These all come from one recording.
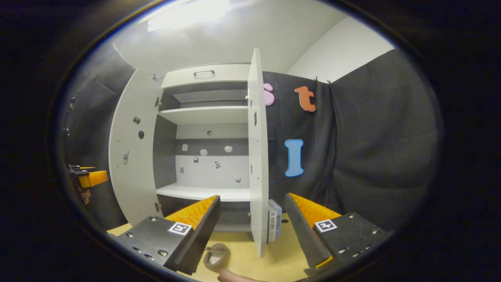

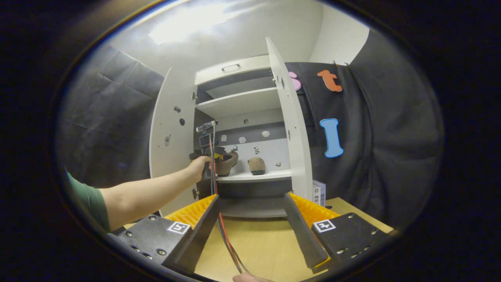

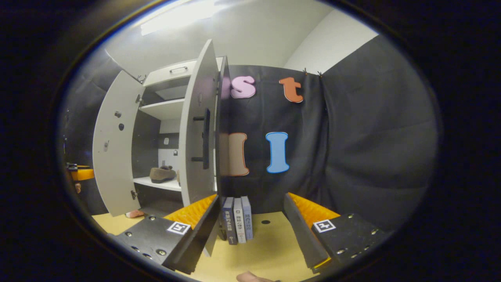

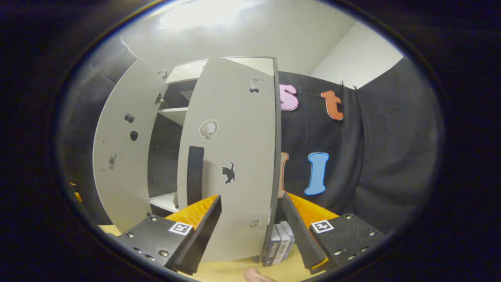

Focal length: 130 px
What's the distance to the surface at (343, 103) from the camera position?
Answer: 78.0 centimetres.
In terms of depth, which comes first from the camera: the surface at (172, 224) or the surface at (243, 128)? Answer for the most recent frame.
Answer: The surface at (172, 224).
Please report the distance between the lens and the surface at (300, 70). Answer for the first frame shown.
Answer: 167.5 centimetres.
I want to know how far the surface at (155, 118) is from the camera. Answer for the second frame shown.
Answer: 36.7 centimetres.
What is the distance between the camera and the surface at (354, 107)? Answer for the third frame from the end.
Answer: 74.4 centimetres.
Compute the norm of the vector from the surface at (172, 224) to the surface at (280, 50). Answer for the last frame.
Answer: 236.8 centimetres.
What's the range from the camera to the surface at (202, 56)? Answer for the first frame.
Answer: 146.0 centimetres.
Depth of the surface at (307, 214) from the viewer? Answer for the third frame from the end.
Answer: 9.5 centimetres.
